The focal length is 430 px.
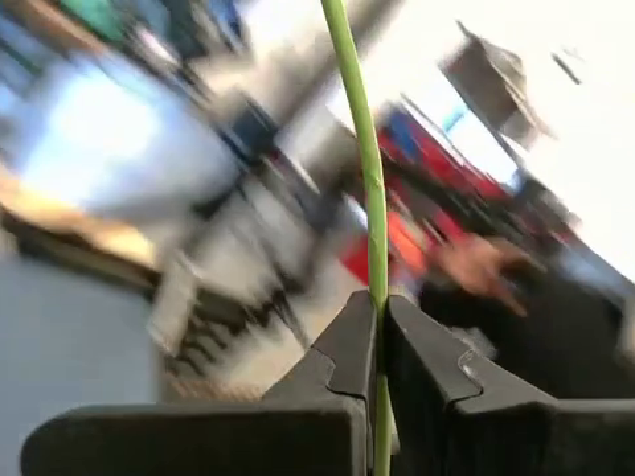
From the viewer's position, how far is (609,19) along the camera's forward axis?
2053mm

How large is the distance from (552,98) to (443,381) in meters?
2.492

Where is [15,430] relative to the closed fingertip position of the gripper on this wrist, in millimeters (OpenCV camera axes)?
(-340, 187, 362)

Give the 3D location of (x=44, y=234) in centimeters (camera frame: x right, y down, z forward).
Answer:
(-43.8, -0.5, 70.7)

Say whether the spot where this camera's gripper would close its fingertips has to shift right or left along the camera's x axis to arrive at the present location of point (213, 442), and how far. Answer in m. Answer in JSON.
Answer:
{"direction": "left", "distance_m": 0.025}

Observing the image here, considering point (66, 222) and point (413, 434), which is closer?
point (413, 434)

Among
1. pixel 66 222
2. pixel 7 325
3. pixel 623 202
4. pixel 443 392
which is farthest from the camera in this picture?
pixel 623 202

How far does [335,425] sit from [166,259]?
79.2 centimetres

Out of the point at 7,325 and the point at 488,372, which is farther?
the point at 7,325

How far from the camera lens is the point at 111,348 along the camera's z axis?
2.098 feet

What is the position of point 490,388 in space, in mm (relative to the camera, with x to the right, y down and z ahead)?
(25, 22, 60)

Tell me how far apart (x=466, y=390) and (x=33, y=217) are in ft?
2.700

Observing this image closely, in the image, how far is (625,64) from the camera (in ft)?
6.625

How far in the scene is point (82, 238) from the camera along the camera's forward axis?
76.4 centimetres

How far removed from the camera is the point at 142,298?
76.6 centimetres

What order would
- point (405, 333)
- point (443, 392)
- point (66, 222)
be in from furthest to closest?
point (66, 222) > point (405, 333) > point (443, 392)

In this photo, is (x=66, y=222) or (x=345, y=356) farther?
(x=66, y=222)

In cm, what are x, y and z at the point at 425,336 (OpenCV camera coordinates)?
(2.0, 1.8, 7.9)

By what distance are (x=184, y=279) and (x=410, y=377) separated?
0.801m

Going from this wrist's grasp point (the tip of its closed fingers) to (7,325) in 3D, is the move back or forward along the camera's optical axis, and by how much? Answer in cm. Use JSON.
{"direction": "forward", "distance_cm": 44.5}

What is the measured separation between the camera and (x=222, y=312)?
92.2 centimetres

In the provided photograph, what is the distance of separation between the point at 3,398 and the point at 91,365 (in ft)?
0.375

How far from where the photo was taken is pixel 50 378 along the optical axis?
54.1 cm

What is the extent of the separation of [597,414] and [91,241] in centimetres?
85.0

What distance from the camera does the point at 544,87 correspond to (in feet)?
7.022

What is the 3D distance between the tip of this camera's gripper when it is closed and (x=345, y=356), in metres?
0.039

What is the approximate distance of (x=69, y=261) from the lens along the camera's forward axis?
710mm
